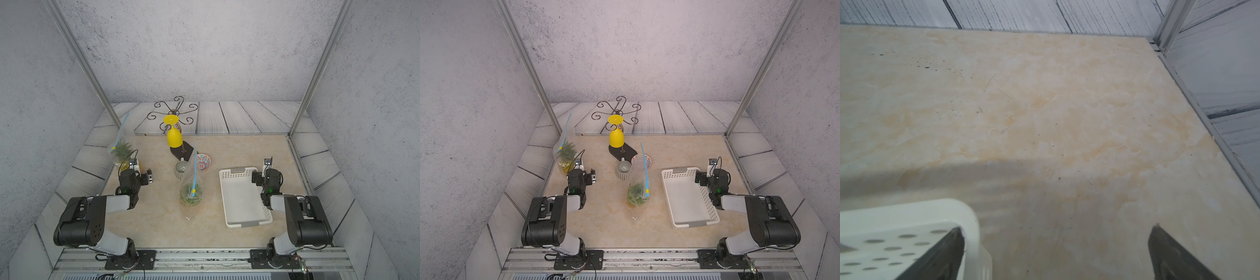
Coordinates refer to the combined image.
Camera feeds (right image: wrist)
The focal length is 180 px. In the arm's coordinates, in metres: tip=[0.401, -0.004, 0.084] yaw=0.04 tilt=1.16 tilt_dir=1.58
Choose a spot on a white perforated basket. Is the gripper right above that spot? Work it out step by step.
White perforated basket: at (910, 216)
Where the gripper would land: (1052, 252)
Error right in the image: about -0.065 m
Error up in the image: about 0.000 m
Image right, in the arm's axes = (cos(yaw), sin(yaw)) = (cos(0.04), sin(0.04)) = (0.999, 0.040)
Image up, in the arm's axes = (-sin(yaw), cos(yaw)) = (-0.040, 0.999)
Move = error right * image right + error up * image up = -0.065 * (0.999, 0.040) + 0.000 * (-0.040, 0.999) = (-0.065, -0.003) m
Target = tip + move = (0.401, -0.004) + (-0.065, -0.003) = (0.336, -0.007) m
Length of the move = sqrt((-0.065)^2 + (-0.003)^2) = 0.065 m
Lined up (within 0.02 m)? 0.065 >= 0.02, so no
